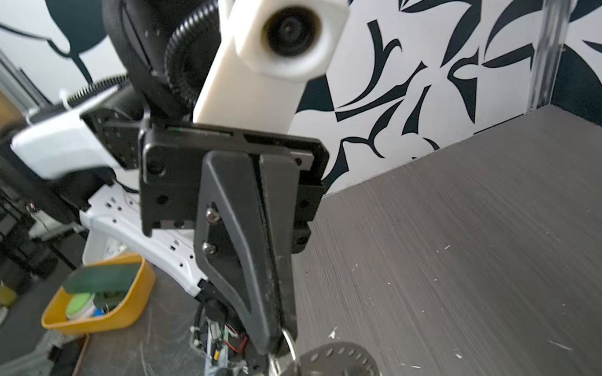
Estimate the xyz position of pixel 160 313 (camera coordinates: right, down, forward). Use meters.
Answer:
(-0.303, 0.255, 0.605)

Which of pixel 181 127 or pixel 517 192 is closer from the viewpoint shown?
pixel 181 127

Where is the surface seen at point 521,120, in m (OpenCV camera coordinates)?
(0.497, -0.139, 0.708)

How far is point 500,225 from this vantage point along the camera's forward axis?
52.3cm

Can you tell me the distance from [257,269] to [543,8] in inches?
33.00

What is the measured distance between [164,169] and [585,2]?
0.831m

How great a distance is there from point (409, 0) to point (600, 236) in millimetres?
492

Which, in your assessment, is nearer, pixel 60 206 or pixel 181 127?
pixel 181 127

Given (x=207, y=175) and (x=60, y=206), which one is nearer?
(x=207, y=175)

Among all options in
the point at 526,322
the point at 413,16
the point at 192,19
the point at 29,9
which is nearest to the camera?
the point at 192,19

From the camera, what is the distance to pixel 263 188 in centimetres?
13.2

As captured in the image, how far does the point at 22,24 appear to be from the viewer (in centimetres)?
50.3

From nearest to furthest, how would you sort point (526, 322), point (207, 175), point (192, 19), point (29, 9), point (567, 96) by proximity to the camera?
1. point (207, 175)
2. point (192, 19)
3. point (526, 322)
4. point (29, 9)
5. point (567, 96)

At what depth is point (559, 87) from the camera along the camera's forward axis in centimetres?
71.5

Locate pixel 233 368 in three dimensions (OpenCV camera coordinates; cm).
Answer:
(-11.3, 28.0, 46.2)

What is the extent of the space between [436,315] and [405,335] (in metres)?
0.055

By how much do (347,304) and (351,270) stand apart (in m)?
0.065

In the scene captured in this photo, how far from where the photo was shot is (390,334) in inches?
17.40

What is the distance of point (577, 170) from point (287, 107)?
25.40 inches

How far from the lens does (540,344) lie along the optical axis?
0.379 m

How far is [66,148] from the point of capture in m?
0.316

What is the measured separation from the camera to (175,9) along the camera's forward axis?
0.169 m

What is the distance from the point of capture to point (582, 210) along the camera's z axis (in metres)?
0.498
